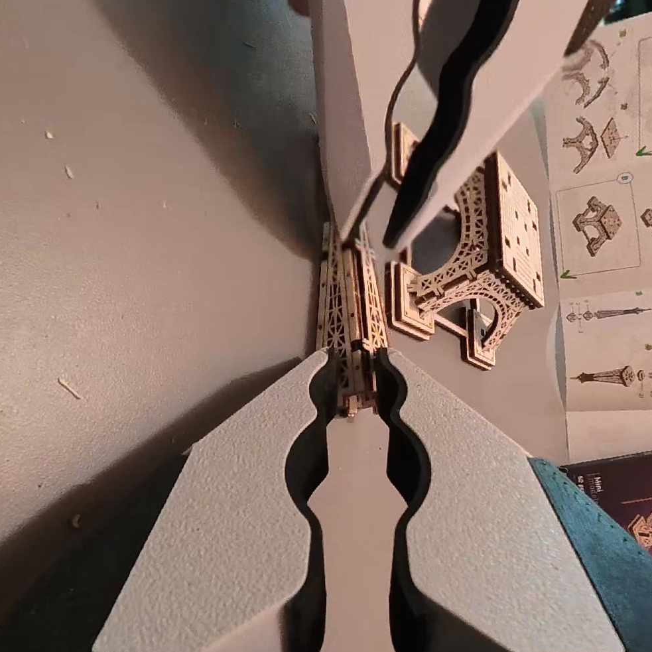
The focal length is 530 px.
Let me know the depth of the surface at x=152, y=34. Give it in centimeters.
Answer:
14.5
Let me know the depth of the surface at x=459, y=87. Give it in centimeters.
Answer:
14.6
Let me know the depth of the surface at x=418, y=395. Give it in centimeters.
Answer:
10.9
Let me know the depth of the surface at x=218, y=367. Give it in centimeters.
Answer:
13.5
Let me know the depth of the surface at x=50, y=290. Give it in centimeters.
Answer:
10.9
